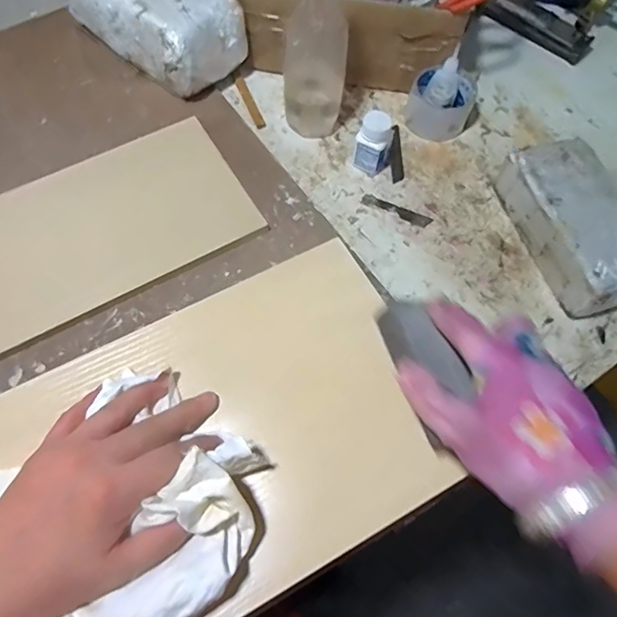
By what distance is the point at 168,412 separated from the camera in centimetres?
31.2

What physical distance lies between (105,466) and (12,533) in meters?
0.056

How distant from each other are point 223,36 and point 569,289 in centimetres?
52.9

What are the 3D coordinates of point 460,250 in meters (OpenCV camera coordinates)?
(0.189, -0.072, 0.621)

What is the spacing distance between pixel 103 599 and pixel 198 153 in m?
0.516

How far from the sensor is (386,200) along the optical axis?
647 millimetres

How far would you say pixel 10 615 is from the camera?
243mm

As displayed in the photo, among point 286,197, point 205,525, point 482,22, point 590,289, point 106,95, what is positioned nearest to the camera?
point 205,525

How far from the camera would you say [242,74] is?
0.725 m

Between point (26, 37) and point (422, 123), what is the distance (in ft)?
1.995

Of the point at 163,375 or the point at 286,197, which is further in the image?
the point at 286,197

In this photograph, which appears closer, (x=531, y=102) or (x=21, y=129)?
(x=21, y=129)

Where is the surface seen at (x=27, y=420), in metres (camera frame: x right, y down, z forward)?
(-0.195, 0.078, 0.335)

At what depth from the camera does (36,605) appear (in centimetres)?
24.8

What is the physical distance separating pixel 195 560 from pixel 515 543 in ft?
3.718

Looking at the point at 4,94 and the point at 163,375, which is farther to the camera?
the point at 4,94

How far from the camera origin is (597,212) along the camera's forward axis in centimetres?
56.9

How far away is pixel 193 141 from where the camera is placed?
63.9cm

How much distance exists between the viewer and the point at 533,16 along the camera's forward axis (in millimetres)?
769

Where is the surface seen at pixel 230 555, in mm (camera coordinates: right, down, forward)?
(-44, 139, 274)

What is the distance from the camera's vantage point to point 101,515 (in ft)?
0.836

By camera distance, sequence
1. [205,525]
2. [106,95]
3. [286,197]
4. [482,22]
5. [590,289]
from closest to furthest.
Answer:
[205,525], [590,289], [286,197], [106,95], [482,22]

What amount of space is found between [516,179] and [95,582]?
0.590m
